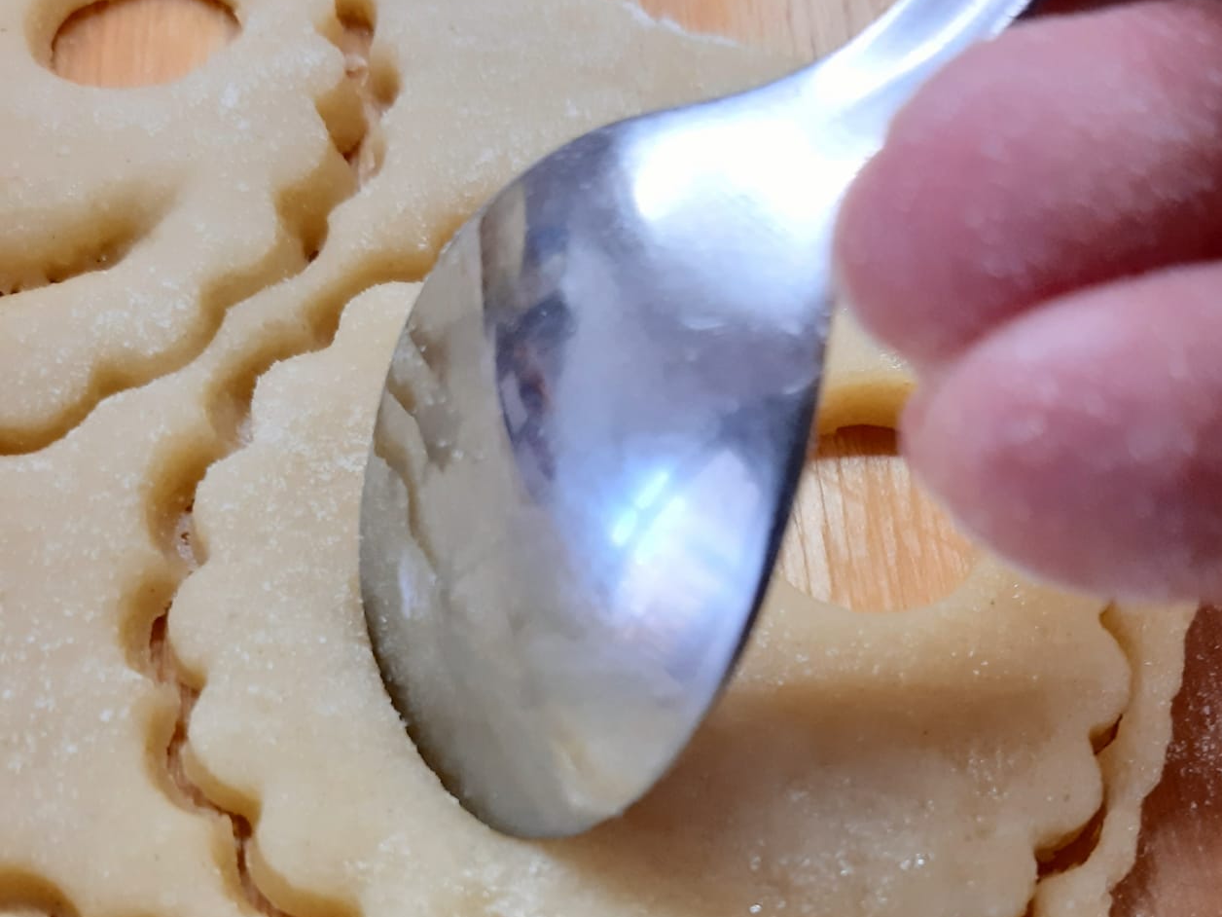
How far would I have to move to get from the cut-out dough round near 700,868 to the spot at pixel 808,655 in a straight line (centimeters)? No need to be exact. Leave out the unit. 2
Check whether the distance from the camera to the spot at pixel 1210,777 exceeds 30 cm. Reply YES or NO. NO
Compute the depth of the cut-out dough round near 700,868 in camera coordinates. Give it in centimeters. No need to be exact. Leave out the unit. 16
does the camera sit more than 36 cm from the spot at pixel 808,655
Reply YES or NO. NO
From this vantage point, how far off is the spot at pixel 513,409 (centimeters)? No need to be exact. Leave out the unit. 15
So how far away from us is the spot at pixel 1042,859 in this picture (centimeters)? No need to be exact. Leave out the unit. 17
